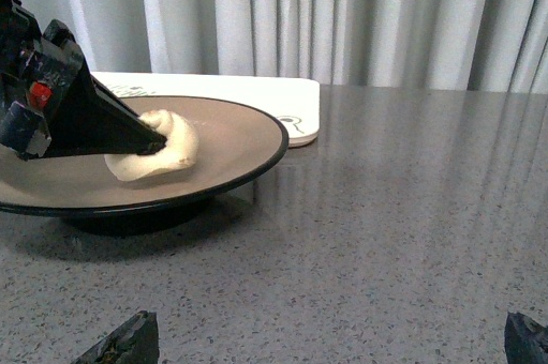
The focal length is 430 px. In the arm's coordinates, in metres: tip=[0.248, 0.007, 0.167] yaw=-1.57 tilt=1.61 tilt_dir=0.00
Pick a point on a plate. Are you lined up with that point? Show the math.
Plate: at (242, 140)
Where the gripper would land if lowered vertically: below the picture
Gap right in the picture ≈ -0.043 m
Gap up in the picture ≈ 0.239 m
Picture right, in the arm's axes = (cos(yaw), sin(yaw)) = (cos(-1.57), sin(-1.57)) = (0.001, -1.000)
Picture up, in the arm's axes = (-sin(yaw), cos(yaw)) = (1.000, 0.001)
Move = gap right × picture right + gap up × picture up = -0.043 × (0.001, -1.000) + 0.239 × (1.000, 0.001) = (0.239, 0.043) m
New position = tip + move = (0.248, 0.007) + (0.239, 0.043) = (0.487, 0.050) m
Distance to move = √(0.239² + 0.043²) = 0.243 m
Lined up (within 0.02 m)? 0.243 ≥ 0.02, so no
